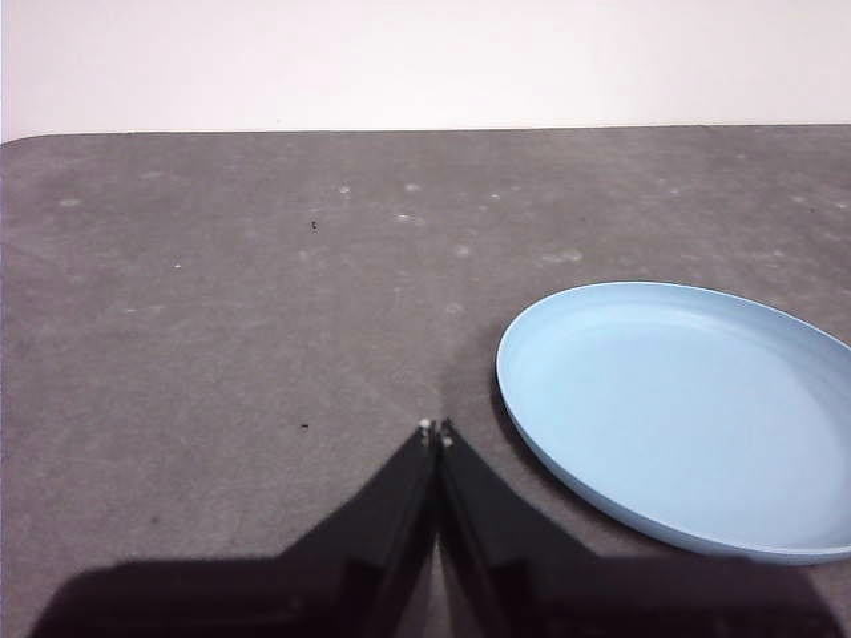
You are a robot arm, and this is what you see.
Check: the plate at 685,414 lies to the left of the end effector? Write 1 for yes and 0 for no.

0

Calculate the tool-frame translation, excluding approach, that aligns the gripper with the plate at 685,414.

You'd move 130 millimetres to the right and 85 millimetres down.

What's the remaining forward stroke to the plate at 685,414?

About 164 millimetres, forward only.

